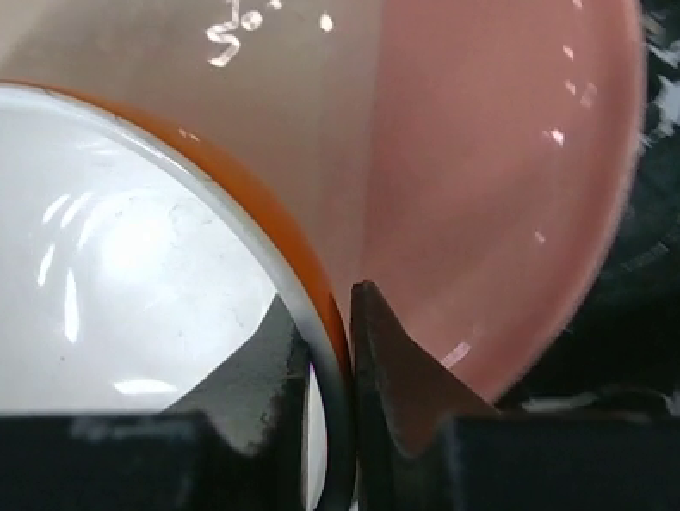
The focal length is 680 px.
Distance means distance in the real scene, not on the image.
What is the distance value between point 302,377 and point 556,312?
8.6 cm

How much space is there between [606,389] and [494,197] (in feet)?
0.206

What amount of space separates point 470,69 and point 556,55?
0.019m

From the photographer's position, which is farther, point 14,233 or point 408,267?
point 408,267

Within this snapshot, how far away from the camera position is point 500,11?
0.471 ft

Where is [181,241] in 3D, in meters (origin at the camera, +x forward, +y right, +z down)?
(0.152, -0.036, -0.003)

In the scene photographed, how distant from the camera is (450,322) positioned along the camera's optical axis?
17.1cm

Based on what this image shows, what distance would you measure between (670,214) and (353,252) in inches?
3.04

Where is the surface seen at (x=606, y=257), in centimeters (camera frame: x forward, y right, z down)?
(16.7, 6.6, 0.0)

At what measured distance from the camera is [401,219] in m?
0.165

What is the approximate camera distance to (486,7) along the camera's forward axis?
0.144 m

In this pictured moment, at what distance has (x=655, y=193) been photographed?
0.160 metres

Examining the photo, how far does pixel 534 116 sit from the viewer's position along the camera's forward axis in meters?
0.149

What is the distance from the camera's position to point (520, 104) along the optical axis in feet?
0.489

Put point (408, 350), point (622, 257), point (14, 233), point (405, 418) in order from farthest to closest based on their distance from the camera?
point (622, 257), point (14, 233), point (408, 350), point (405, 418)

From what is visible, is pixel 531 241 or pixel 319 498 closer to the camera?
pixel 319 498

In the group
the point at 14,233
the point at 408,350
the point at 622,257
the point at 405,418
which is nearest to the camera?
the point at 405,418

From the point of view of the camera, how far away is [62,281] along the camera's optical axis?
0.152 m

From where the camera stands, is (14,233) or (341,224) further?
(341,224)

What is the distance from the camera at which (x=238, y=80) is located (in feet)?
0.530

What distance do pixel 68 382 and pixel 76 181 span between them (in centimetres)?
4.5

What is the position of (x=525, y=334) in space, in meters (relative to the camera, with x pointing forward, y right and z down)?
(0.163, 0.045, 0.019)
